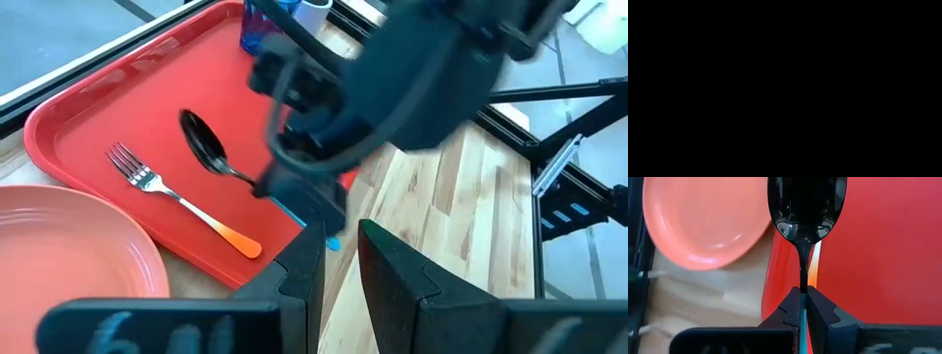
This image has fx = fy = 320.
The gap between the jaw tips and the fork at (176, 197) is about 0.311 meters.
